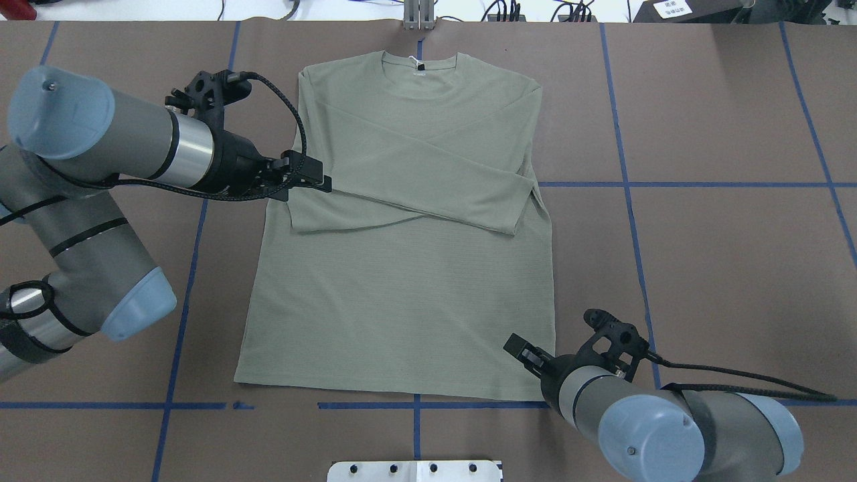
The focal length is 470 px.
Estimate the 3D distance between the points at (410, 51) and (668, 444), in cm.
88.5
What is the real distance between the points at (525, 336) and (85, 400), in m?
0.726
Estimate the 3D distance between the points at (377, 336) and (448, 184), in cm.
31.4
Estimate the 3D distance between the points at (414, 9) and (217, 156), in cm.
64.3
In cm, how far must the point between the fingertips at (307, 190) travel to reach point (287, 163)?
12.1
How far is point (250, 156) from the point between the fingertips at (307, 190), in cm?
13.8
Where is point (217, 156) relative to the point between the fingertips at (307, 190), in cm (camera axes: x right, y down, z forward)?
-5.3, -1.8, -16.6
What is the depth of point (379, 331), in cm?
79.6
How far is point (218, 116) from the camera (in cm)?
50.8
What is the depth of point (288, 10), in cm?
119.3
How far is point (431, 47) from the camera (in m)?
1.021
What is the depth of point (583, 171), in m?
0.913
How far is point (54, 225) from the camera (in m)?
0.446
